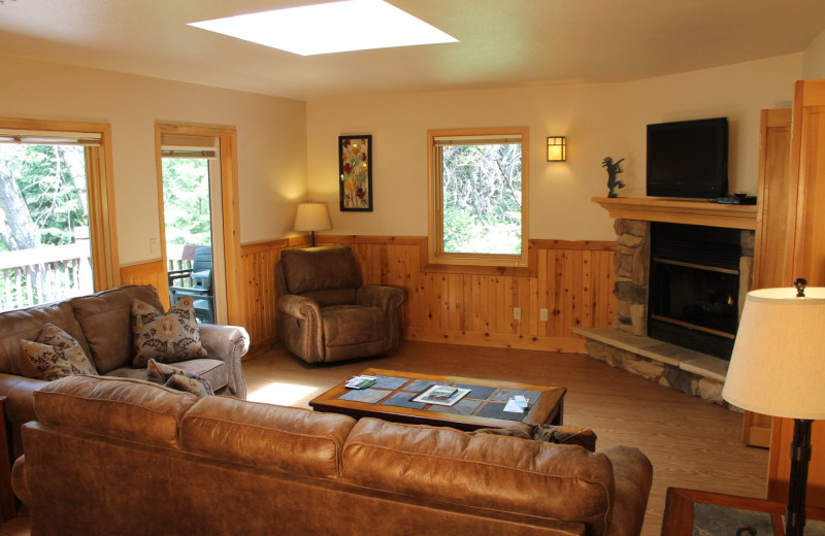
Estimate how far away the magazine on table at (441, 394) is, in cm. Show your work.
Edges: (412, 401), (470, 390)
True size ≈ 31.9 cm
Apparent size = √((470 - 412)² + (401 - 390)²) = 59 px
Focal length ≈ 680 px
Depth = focal length · true size / apparent size = 680 · 31.9 / 59 = 367.7 cm
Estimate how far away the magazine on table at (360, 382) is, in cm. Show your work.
Edges: (345, 382), (376, 382)
True size ≈ 17.7 cm
Apparent size = 376 - 345 = 31 px
Depth = focal length · true size / apparent size = 680 · 17.7 / 31 = 388.3 cm
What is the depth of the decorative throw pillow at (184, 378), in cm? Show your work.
Edges: (146, 368), (213, 391)
True size ≈ 32.1 cm
Apparent size = √((213 - 146)² + (391 - 368)²) = 71 px
Depth = focal length · true size / apparent size = 680 · 32.1 / 71 = 307.4 cm
